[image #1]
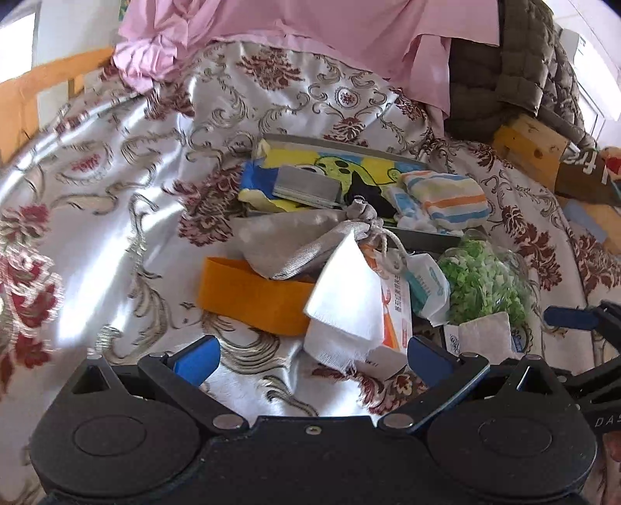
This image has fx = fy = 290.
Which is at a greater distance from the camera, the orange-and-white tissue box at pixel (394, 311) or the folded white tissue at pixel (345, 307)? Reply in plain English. The orange-and-white tissue box is farther.
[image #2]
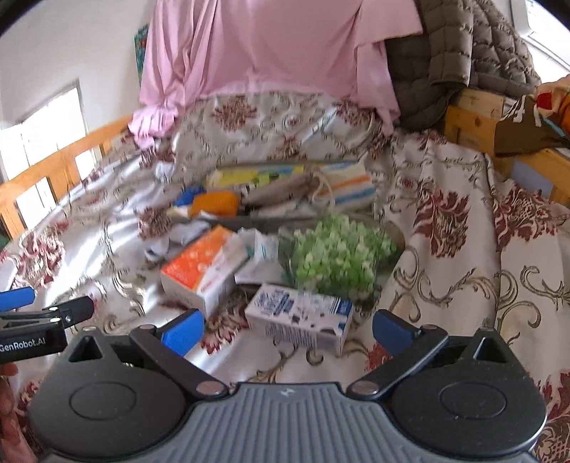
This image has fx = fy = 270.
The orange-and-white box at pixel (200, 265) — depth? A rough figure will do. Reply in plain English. Around 32 centimeters.
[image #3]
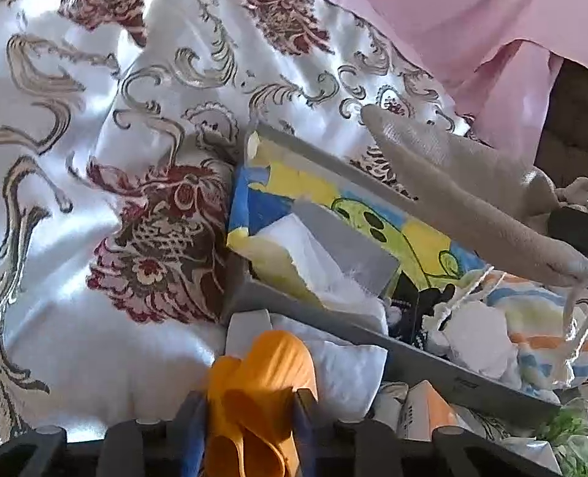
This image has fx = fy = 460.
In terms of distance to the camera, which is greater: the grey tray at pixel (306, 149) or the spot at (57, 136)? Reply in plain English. The grey tray at pixel (306, 149) is further away.
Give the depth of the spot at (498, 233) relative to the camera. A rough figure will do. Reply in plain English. That's 16 centimeters.
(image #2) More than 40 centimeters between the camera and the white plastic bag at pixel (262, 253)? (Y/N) N
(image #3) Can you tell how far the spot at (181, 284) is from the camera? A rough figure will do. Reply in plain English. Around 23 centimeters.
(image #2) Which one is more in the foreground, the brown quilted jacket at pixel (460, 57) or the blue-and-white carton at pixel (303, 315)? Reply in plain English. The blue-and-white carton is nearer the lens.
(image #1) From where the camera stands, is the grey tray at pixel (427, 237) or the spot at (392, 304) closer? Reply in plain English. I'd say the spot at (392, 304).
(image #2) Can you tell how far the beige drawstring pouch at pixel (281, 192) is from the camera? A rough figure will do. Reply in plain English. I'd estimate 42 centimeters.
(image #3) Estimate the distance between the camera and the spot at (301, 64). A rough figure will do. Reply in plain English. 55 centimeters.
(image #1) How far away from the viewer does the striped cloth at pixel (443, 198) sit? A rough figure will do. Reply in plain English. Looks like 38 centimeters.
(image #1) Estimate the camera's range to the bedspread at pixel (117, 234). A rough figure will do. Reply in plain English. The depth is 19 centimeters.
